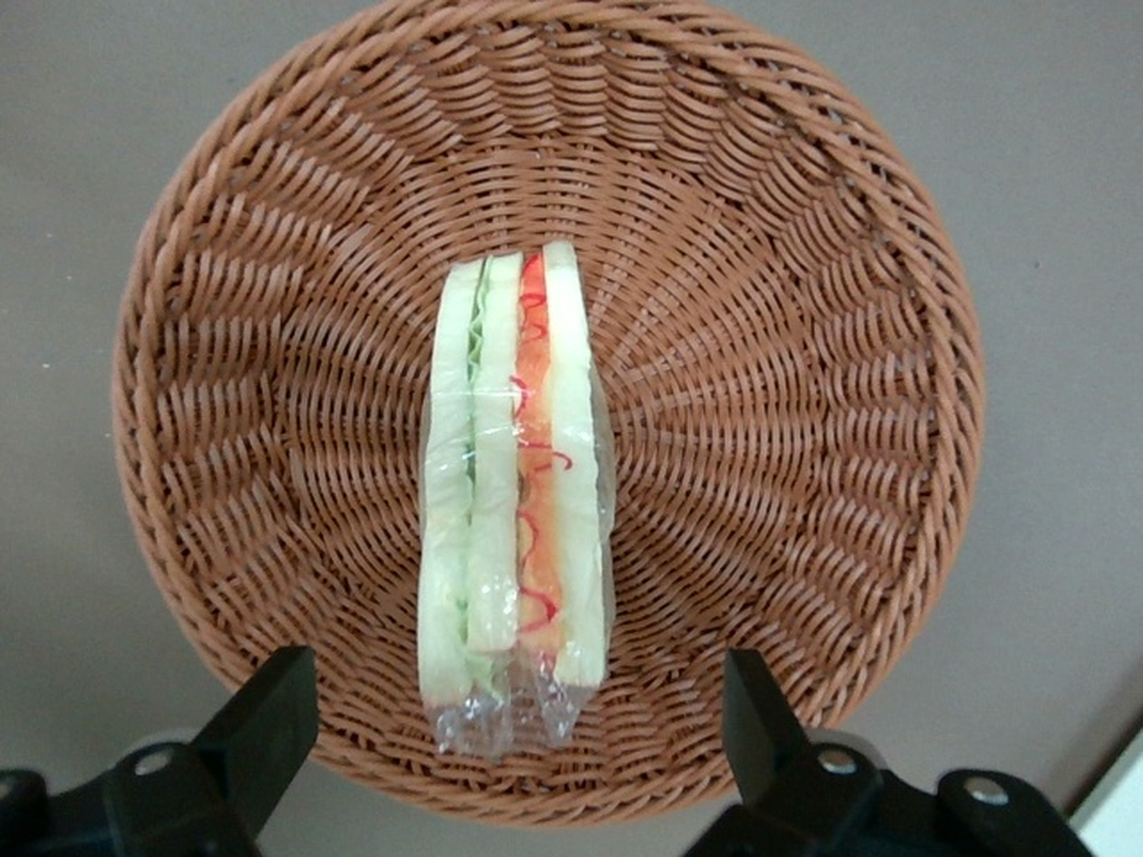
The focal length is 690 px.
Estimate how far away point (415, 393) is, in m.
0.27
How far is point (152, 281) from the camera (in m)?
0.22
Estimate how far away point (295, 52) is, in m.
0.21
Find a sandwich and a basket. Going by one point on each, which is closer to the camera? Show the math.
Sandwich: at (513, 516), depth ≈ 18.5 cm
Basket: at (804, 322), depth ≈ 26.6 cm
Comparison: 18.5 < 26.6
Closer to the camera: sandwich
